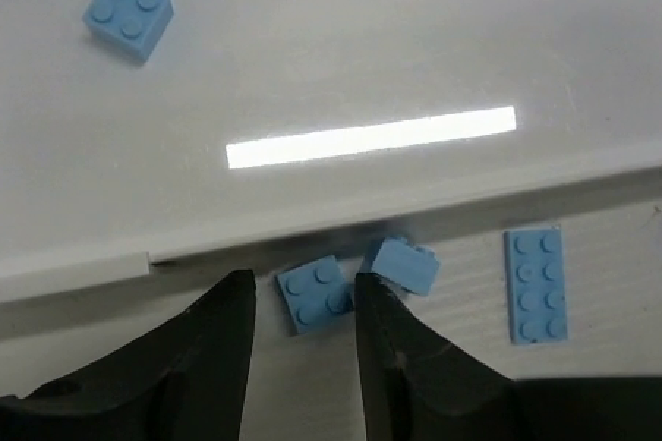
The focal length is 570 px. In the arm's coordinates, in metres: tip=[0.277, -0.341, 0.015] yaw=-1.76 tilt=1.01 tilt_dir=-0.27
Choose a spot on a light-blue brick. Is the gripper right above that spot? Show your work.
Light-blue brick: at (314, 295)
Going straight down, the gripper lands at: (311, 284)
Error right in the image ~ 0.001 m
Error up in the image ~ -0.003 m
Image right, in the arm's axes = (cos(yaw), sin(yaw)) = (cos(-1.76), sin(-1.76)) = (-0.188, -0.982)
Image up, in the arm's axes = (-sin(yaw), cos(yaw)) = (0.982, -0.188)
Move = error right * image right + error up * image up = 0.001 * (-0.188, -0.982) + (-0.003) * (0.982, -0.188) = (-0.003, 0.000) m
Target = tip + move = (0.277, -0.341) + (-0.003, 0.000) = (0.274, -0.341) m
Distance to move = sqrt((-0.003)**2 + 0.000**2) = 0.003 m
Lined up (within 0.02 m)? 0.003 < 0.02, so yes
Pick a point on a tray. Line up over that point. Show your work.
Tray: at (302, 52)
Going straight down, the gripper lands at: (311, 284)
Error right in the image ~ -0.002 m
Error up in the image ~ 0.063 m
Image right, in the arm's axes = (cos(yaw), sin(yaw)) = (cos(-1.76), sin(-1.76)) = (-0.188, -0.982)
Image up, in the arm's axes = (-sin(yaw), cos(yaw)) = (0.982, -0.188)
Move = error right * image right + error up * image up = -0.002 * (-0.188, -0.982) + 0.063 * (0.982, -0.188) = (0.062, -0.010) m
Target = tip + move = (0.277, -0.341) + (0.062, -0.010) = (0.339, -0.351) m
Distance to move = sqrt(0.062**2 + (-0.010)**2) = 0.063 m
Lined up before moving (within 0.02 m)? 0.063 >= 0.02, so no
